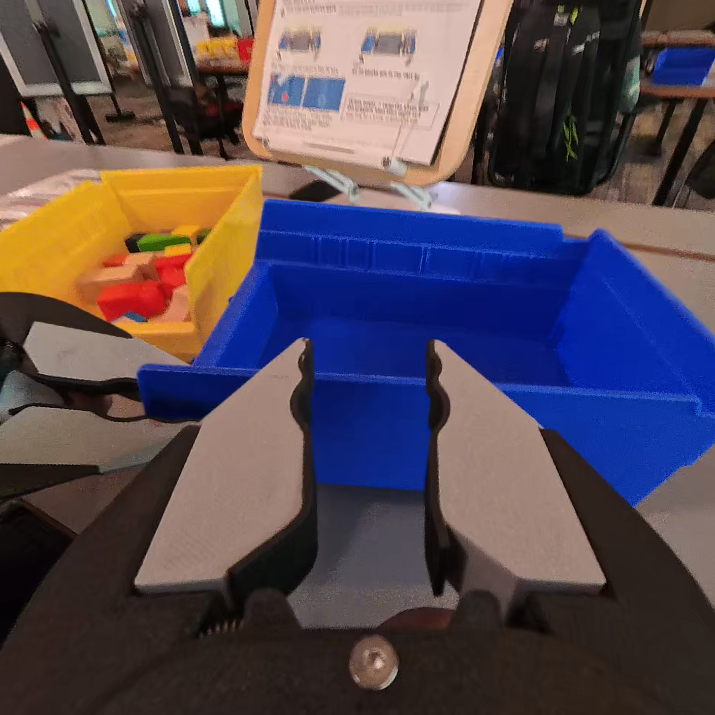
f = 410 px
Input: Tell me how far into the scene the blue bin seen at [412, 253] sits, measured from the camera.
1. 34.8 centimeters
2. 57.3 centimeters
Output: 1
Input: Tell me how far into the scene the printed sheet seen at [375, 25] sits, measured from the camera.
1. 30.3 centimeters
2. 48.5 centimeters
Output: 2
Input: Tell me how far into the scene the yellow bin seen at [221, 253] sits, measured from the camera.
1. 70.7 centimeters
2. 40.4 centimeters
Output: 2
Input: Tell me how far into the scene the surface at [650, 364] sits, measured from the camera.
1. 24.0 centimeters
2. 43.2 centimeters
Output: 1
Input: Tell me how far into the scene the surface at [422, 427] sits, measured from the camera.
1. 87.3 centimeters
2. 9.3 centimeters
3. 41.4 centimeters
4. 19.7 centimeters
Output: 4
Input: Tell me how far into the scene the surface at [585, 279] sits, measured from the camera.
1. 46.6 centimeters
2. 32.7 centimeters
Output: 2
